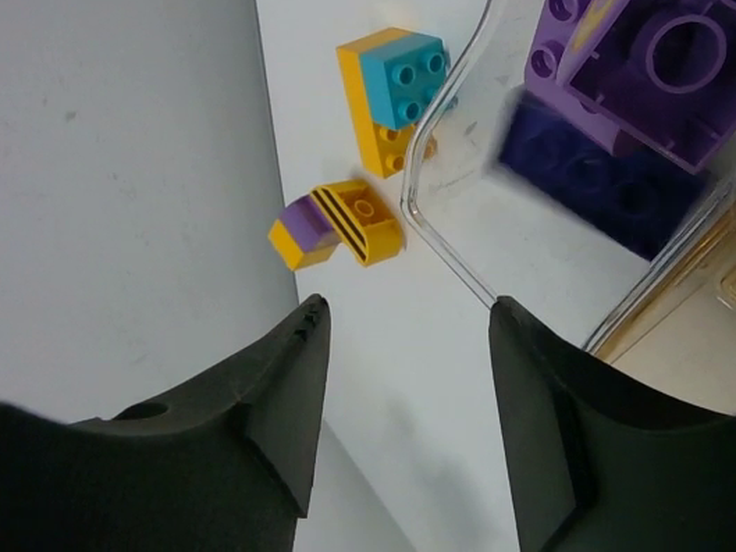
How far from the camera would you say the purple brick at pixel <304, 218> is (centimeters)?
About 34.4 centimeters from the camera.
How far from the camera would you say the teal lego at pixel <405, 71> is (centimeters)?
About 22.6 centimeters from the camera.
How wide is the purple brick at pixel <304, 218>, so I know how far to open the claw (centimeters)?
Looks like 2.3 centimeters.
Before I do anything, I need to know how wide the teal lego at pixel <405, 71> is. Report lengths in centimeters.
About 3.8 centimeters.
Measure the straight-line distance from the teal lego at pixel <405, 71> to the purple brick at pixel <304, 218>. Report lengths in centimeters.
Roughly 14.8 centimeters.
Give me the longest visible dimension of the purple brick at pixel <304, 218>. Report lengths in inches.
I'd say 1.4 inches.
